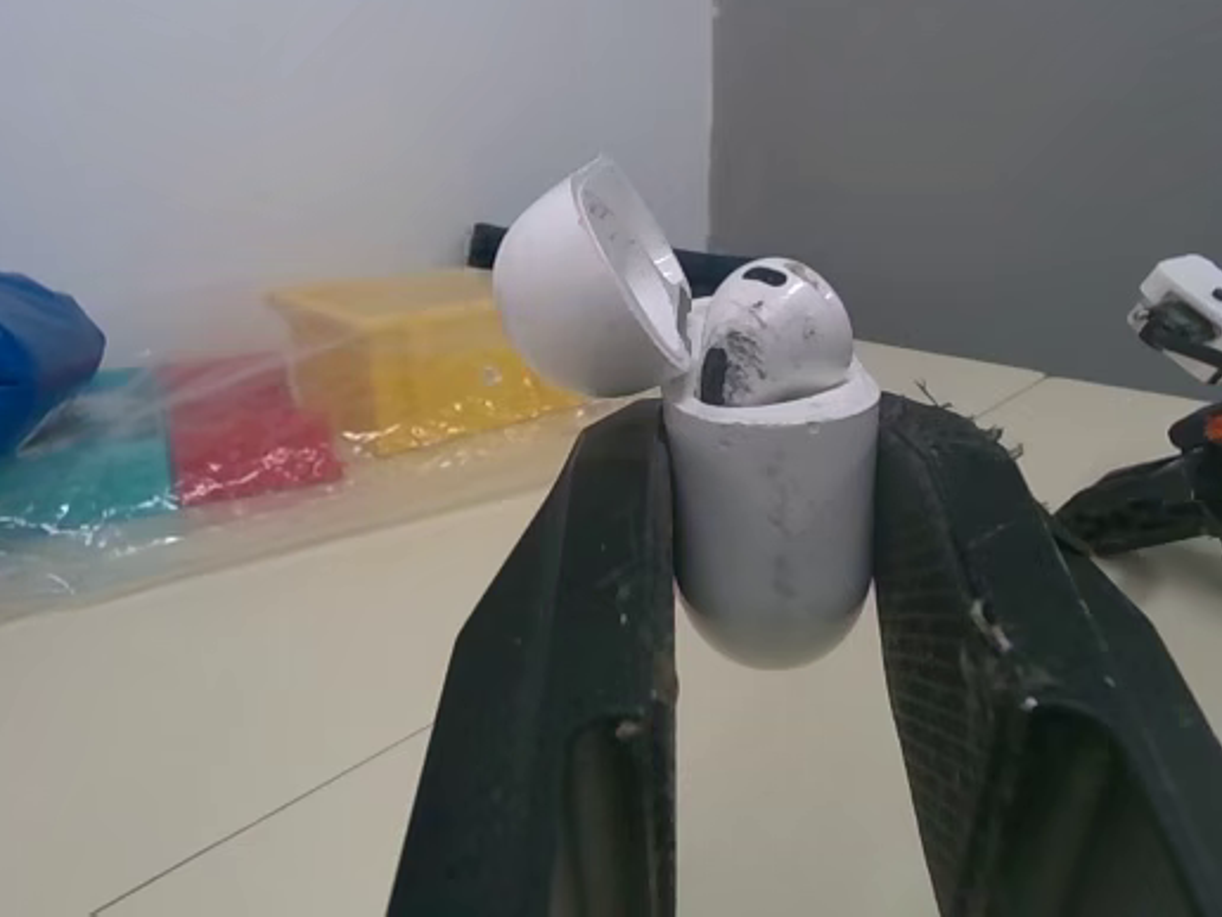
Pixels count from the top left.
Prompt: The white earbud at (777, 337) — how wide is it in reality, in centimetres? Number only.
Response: 1.3

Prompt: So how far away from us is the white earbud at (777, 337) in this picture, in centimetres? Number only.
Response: 8.2

